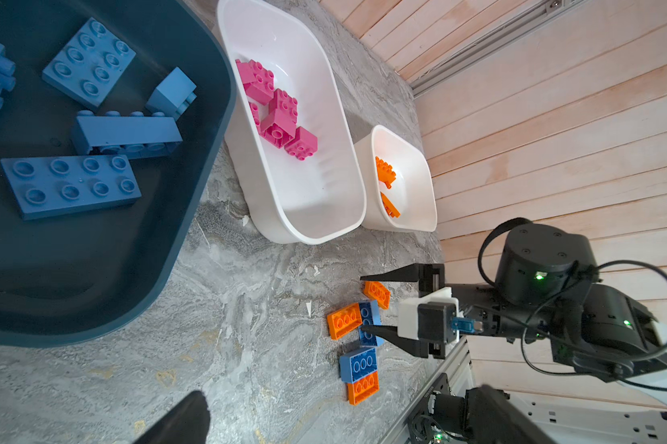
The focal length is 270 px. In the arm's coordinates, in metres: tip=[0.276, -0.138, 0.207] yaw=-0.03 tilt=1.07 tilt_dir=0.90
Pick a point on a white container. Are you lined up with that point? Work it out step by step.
White container: pixel (305, 198)
Going straight down, the gripper lands at: (154, 371)
Gap right in the image ≈ 0.145 m
Gap up in the image ≈ 0.200 m
Image right, in the arm's axes = (cos(yaw), sin(yaw)) = (cos(-0.03), sin(-0.03)) = (1.000, -0.030)
Image up, in the arm's axes = (-sin(yaw), cos(yaw)) = (0.030, 1.000)
Move = gap right * image right + gap up * image up = 0.145 * (1.000, -0.030) + 0.200 * (0.030, 1.000) = (0.151, 0.196) m
New position = tip + move = (0.276, -0.138) + (0.151, 0.196) = (0.427, 0.058) m
Distance to move = sqrt(0.151^2 + 0.196^2) = 0.247 m
Lined up (within 0.02 m)? 0.247 >= 0.02, so no
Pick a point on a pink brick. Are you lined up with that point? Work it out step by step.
Pink brick: pixel (279, 129)
Going straight down, the gripper lands at: (154, 371)
Gap right in the image ≈ 0.074 m
Gap up in the image ≈ 0.247 m
Image right, in the arm's axes = (cos(yaw), sin(yaw)) = (cos(-0.03), sin(-0.03)) = (1.000, -0.030)
Image up, in the arm's axes = (-sin(yaw), cos(yaw)) = (0.030, 1.000)
Move = gap right * image right + gap up * image up = 0.074 * (1.000, -0.030) + 0.247 * (0.030, 1.000) = (0.081, 0.245) m
New position = tip + move = (0.276, -0.138) + (0.081, 0.245) = (0.357, 0.107) m
Distance to move = sqrt(0.081^2 + 0.245^2) = 0.258 m
Lined up (within 0.02 m)? 0.258 >= 0.02, so no
